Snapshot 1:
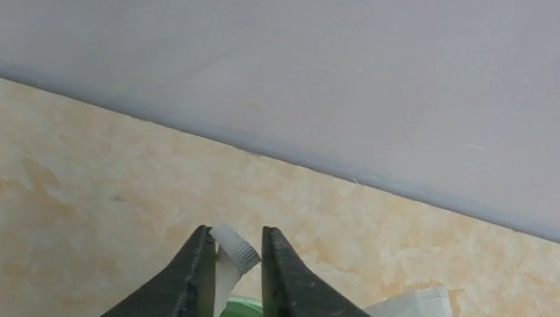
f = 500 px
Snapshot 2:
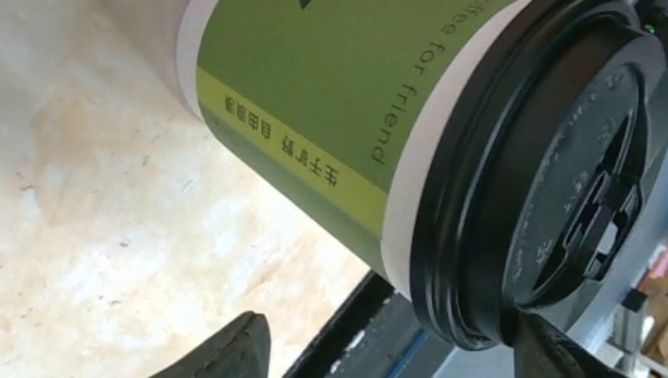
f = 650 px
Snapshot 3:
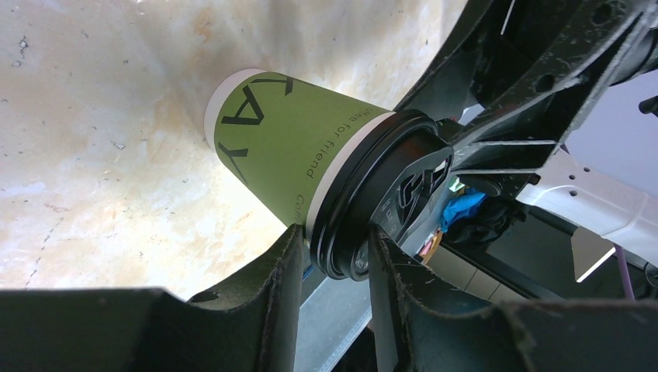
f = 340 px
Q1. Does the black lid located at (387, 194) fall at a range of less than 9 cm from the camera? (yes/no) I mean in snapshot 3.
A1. no

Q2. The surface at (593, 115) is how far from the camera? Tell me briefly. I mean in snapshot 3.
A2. Roughly 62.5 cm.

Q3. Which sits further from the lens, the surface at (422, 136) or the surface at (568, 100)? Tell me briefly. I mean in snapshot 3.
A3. The surface at (568, 100) is deeper.

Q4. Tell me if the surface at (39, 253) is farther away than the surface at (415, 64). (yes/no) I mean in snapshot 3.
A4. no

